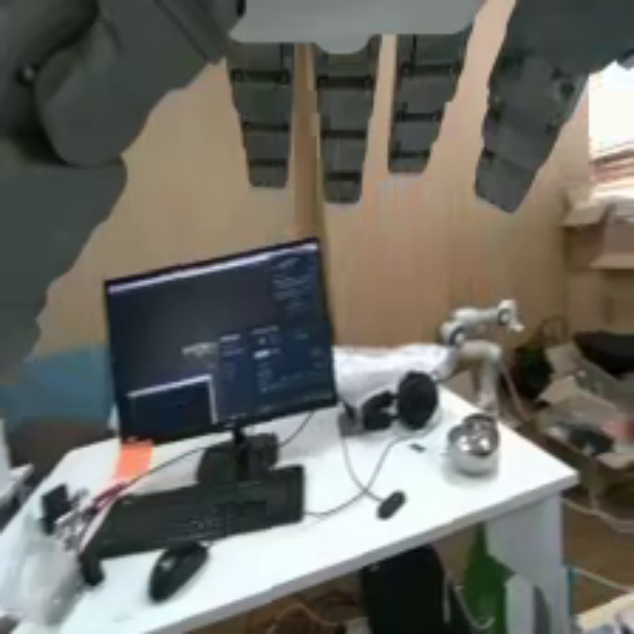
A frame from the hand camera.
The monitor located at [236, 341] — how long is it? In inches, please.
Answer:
around 21.1 in
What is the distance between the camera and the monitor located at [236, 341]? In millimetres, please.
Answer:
The depth is 963 mm.
